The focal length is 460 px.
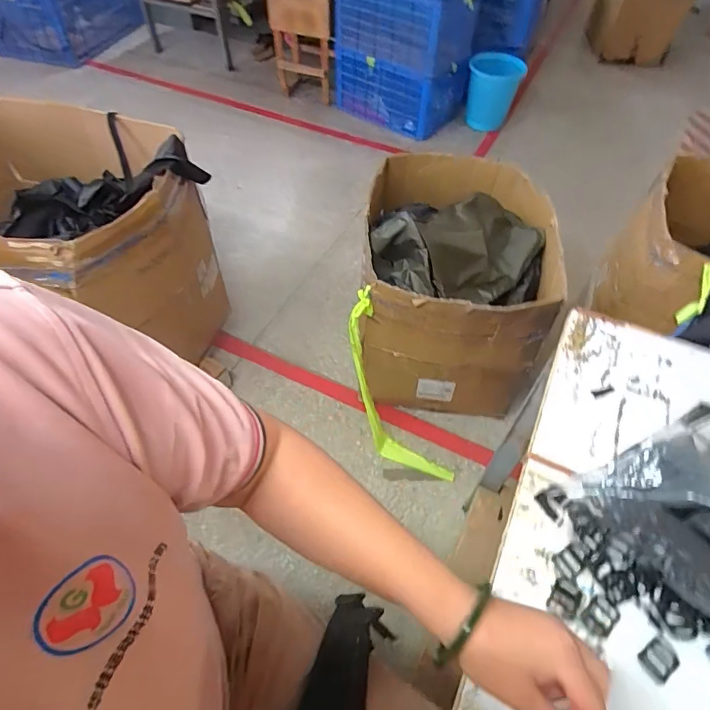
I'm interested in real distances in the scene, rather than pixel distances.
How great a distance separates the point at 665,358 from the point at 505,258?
0.642 meters

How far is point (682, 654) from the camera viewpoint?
0.420m

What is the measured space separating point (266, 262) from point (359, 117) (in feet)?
3.743

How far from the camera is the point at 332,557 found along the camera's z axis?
0.377 metres

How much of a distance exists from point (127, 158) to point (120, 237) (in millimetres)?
370

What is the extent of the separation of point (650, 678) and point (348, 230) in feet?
5.625

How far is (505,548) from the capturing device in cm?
47.9

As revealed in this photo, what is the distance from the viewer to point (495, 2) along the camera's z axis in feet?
6.634

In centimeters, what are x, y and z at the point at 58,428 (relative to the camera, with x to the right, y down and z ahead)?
(-13.0, 3.2, 20.2)

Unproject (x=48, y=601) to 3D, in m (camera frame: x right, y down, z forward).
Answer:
(-0.137, 0.110, 0.206)

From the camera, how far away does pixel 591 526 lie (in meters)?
0.488

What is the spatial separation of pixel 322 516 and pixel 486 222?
106.0 cm

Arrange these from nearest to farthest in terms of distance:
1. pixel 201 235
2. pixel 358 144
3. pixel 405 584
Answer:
pixel 405 584, pixel 201 235, pixel 358 144

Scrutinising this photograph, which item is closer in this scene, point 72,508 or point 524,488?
point 72,508

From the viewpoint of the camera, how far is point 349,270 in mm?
1711

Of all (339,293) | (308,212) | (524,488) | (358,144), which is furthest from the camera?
(358,144)

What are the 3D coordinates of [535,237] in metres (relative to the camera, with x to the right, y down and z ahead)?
(0.469, -0.306, 1.197)

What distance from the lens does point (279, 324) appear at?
152.1 centimetres

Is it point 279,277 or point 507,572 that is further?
point 279,277

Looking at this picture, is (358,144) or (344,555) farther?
(358,144)

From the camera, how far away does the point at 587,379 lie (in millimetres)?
607

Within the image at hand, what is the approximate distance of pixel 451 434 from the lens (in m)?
1.383

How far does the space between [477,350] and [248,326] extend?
76.0 cm
